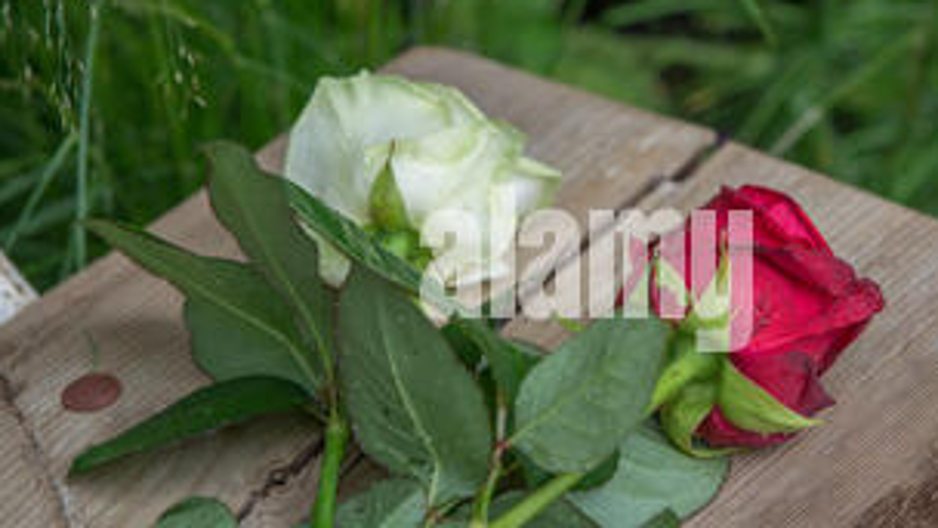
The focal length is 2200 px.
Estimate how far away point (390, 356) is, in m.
0.533
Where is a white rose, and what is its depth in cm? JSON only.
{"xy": [418, 171], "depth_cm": 57.7}
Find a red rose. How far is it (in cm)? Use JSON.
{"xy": [760, 325], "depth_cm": 54.1}
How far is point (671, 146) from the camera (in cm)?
69.2
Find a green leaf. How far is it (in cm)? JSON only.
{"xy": [199, 418], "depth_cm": 56.7}
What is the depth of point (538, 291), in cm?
63.6
